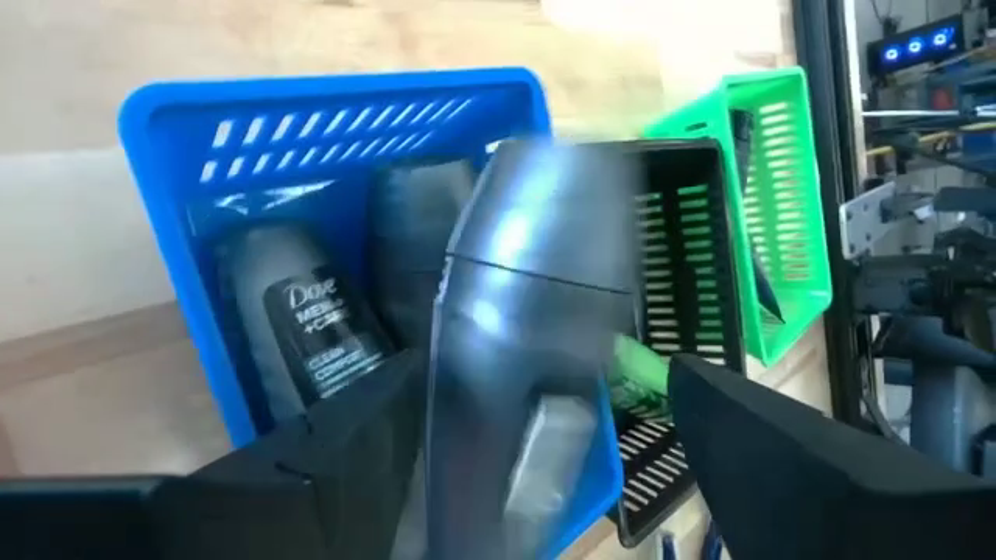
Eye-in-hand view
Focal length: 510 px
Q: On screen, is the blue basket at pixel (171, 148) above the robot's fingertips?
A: Yes.
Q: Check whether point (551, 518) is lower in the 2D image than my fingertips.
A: Yes.
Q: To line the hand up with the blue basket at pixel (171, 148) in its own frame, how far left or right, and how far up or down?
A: The in-plane displacement from the gripper axis to the blue basket at pixel (171, 148) amounts to 81 millimeters left and 46 millimeters up.
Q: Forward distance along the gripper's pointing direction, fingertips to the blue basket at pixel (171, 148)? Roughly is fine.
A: In the pointing direction, the distance still to close between the jaws and the blue basket at pixel (171, 148) is 14 millimeters.
